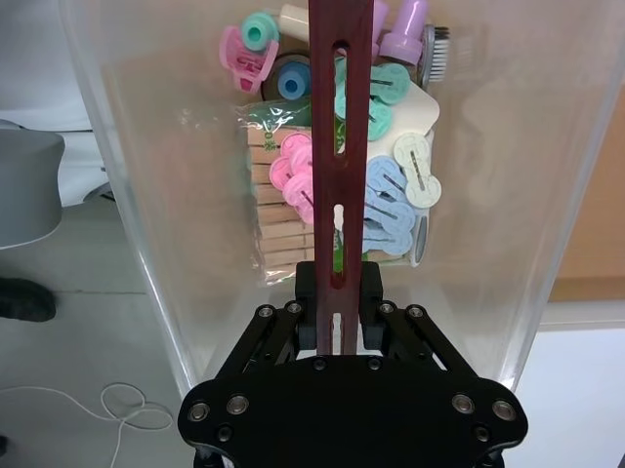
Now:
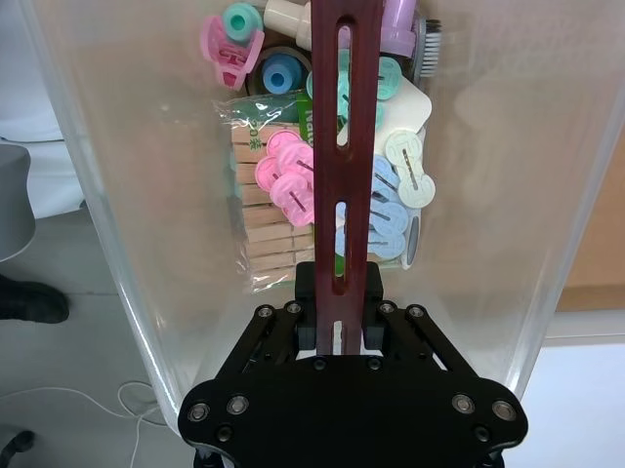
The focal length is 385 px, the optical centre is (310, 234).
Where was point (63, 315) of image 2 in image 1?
[50, 313]
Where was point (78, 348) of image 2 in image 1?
[63, 348]
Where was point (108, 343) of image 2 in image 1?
[95, 343]
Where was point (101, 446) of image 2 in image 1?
[79, 450]
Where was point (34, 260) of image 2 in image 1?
[24, 257]
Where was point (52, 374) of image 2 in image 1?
[33, 375]
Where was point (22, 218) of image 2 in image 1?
[50, 203]
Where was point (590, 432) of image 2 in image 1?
[565, 417]
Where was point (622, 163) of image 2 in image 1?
[596, 170]
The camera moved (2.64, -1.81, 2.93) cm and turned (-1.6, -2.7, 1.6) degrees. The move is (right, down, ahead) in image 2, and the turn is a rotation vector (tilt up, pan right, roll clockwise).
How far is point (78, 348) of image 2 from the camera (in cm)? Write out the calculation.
Match in image 1: (63, 348)
Lens distortion: small
With the camera's turn undone = (63, 348) rotated by (1.6, 2.7, -1.6) degrees = (93, 340)
Shift in x = 93 − 78 = 15 px
Pixels from centre = 93 − 310 = -217 px
Depth = (focal length × move right − pixels from centre × move ahead) ÷ shift = (385 × 2.64 − (-217) × 2.93) ÷ 15 = (1016.4 − (-635.81)) ÷ 15 = 1652.21 ÷ 15 = 110.1 cm
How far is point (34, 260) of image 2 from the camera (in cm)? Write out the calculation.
Match in image 1: (24, 257)
Lens distortion: small
With the camera's turn undone = (24, 257) rotated by (1.6, 2.7, -1.6) degrees = (52, 253)
Shift in x = 52 − 34 = 18 px
Pixels from centre = 52 − 310 = -258 px
Depth = (focal length × move right − pixels from centre × move ahead) ÷ shift = (385 × 2.64 − (-258) × 2.93) ÷ 18 = (1016.4 − (-755.94)) ÷ 18 = 1772.34 ÷ 18 = 98.5 cm
